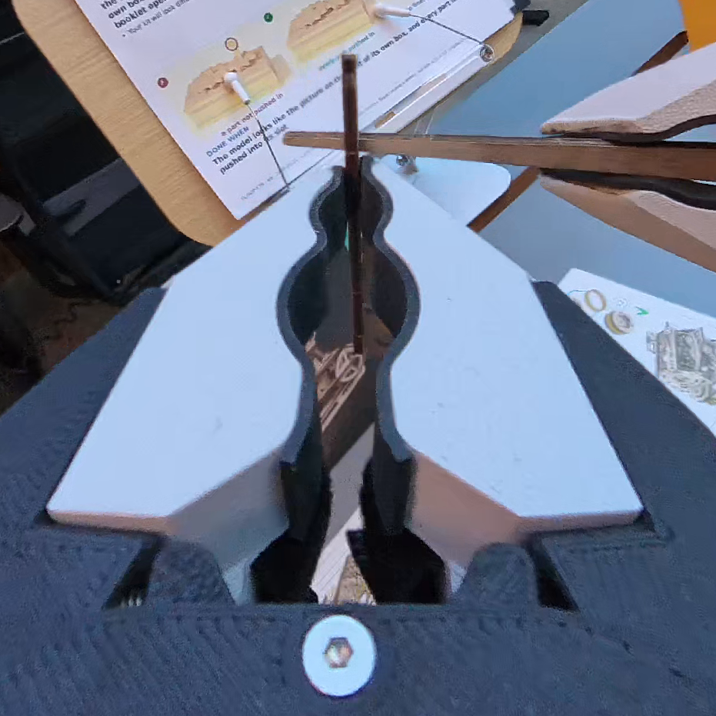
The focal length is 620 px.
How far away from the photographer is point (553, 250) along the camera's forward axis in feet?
1.59

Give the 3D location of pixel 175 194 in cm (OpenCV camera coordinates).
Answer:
(-12.0, -11.3, 39.3)

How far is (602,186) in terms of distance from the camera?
13.1 cm

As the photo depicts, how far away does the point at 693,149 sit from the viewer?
0.12 meters

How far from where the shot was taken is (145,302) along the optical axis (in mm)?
93

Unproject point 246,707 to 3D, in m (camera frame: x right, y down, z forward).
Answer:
(-0.009, 0.025, 0.054)

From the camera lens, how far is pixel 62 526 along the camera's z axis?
2.74 inches

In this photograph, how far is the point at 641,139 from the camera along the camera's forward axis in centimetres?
12.2

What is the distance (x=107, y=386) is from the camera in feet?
0.27

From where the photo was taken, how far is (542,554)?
2.64 inches

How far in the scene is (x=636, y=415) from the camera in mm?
78

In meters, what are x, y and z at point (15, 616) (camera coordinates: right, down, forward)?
(-0.031, 0.022, 0.063)
